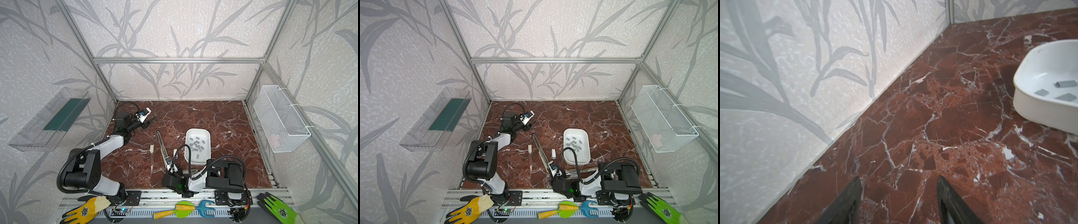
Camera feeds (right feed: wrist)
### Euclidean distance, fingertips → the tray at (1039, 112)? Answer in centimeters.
25.6 cm

